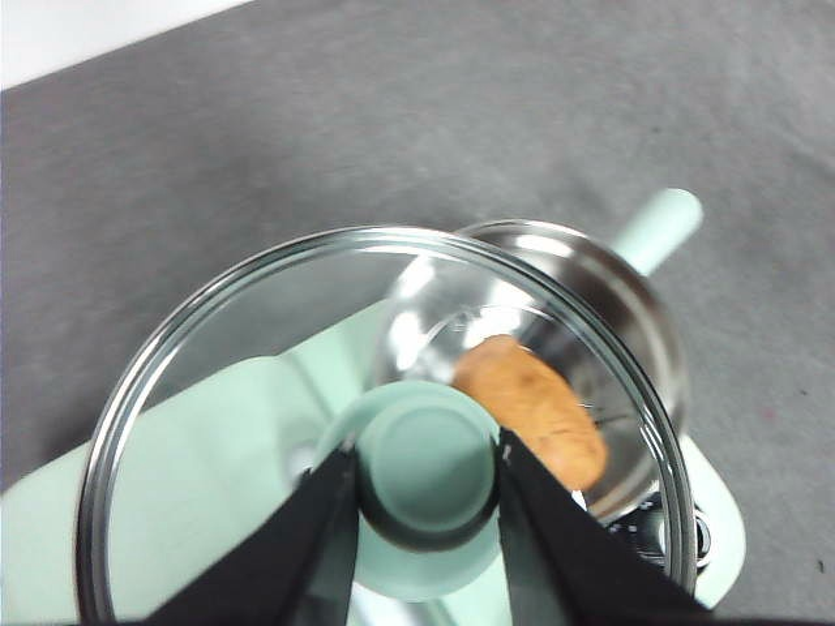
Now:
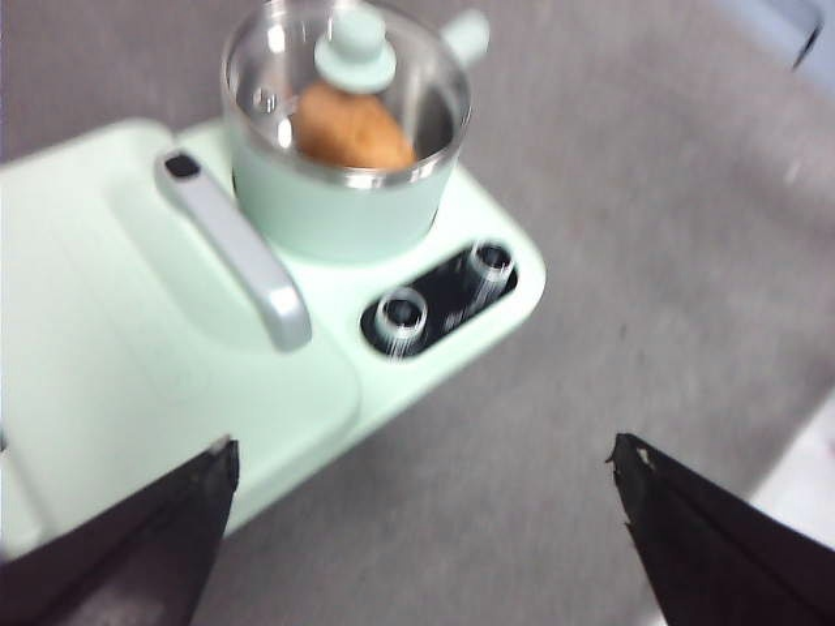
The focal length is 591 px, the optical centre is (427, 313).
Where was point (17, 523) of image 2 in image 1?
out of view
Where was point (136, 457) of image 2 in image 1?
out of view
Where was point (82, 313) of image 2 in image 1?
out of view
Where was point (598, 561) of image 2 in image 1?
out of view
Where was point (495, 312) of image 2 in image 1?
hidden
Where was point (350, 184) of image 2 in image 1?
hidden
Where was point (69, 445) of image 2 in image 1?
out of view
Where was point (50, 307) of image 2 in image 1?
out of view
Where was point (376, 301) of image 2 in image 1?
hidden
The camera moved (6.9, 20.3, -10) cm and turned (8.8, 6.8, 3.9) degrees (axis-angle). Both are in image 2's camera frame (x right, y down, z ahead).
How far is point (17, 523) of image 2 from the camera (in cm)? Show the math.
Same point in image 1: out of view, so can't triangulate
Estimated depth ~ 28.3 cm
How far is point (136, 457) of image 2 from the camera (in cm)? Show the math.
Same point in image 1: out of view, so can't triangulate
Estimated depth ~ 30.1 cm
